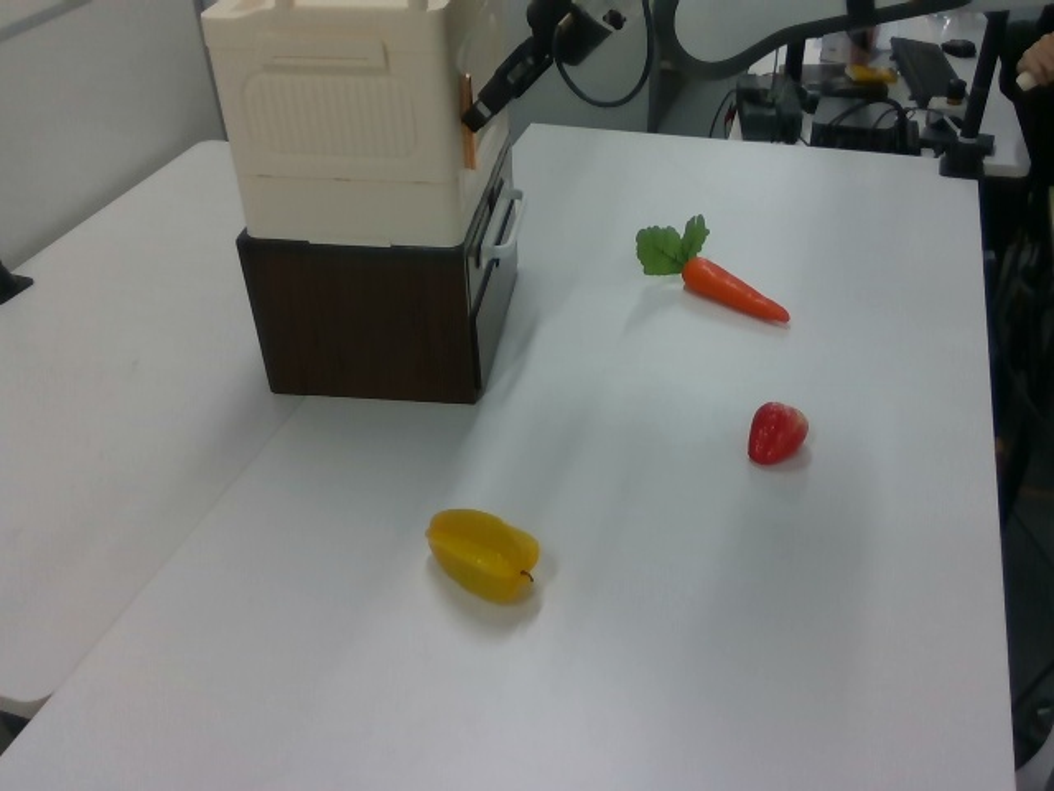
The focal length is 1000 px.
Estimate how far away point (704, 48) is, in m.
0.83
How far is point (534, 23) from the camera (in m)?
0.96
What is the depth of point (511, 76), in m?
0.96
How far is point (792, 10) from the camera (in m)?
0.81
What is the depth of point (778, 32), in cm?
81.6
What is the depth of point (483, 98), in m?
1.00
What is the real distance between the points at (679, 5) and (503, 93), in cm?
21.8
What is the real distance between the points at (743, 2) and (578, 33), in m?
0.19
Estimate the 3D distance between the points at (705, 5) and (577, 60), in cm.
19.3
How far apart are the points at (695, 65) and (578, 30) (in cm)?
15.1
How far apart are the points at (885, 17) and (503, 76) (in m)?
0.35
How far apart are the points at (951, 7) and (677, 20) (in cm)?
21.6
